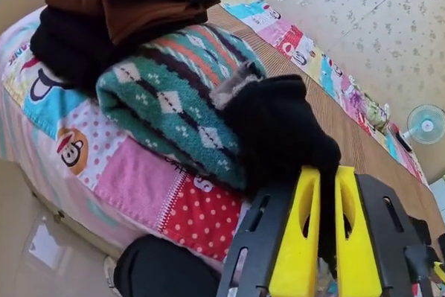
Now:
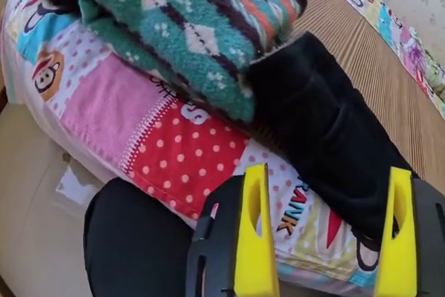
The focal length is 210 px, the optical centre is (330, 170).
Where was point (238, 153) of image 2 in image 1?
[238, 209]
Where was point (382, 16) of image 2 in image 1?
[323, 68]
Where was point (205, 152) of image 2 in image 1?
[217, 211]
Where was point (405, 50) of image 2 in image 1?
[346, 96]
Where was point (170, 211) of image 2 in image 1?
[195, 256]
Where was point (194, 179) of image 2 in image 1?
[212, 230]
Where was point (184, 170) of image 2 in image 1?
[205, 224]
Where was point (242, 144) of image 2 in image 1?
[239, 202]
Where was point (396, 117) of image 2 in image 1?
[343, 162]
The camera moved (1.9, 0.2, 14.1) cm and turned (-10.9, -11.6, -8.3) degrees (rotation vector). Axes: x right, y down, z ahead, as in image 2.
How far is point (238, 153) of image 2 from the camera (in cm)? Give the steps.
Same point in image 1: (238, 209)
Lens distortion: too large to triangulate
Depth ≈ 24.9 cm
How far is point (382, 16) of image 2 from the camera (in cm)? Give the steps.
Same point in image 1: (323, 68)
Lens distortion: too large to triangulate
Depth ≈ 112.0 cm
